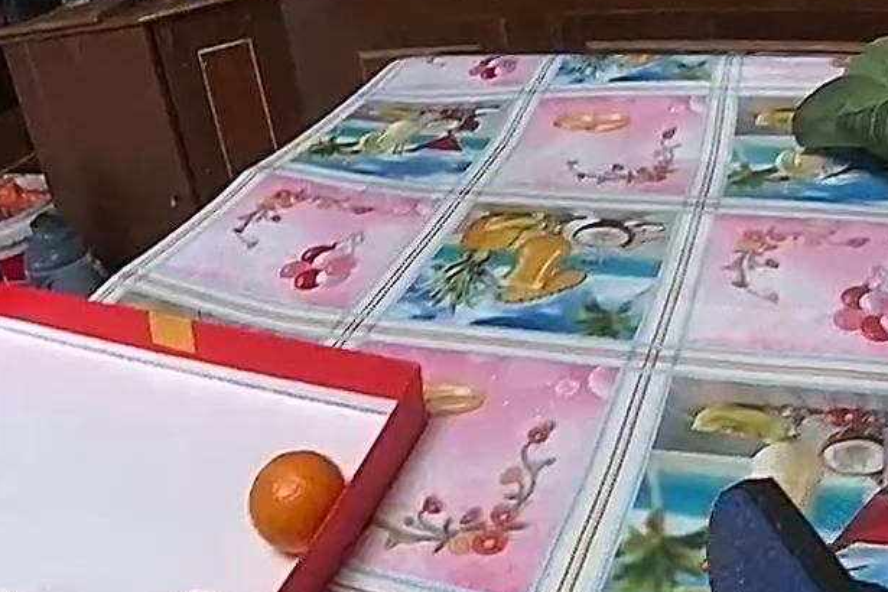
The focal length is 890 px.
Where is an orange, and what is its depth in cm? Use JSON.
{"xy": [296, 487], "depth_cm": 28.4}
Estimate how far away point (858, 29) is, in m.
1.121
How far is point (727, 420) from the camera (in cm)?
31.2
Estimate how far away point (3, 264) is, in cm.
179.2
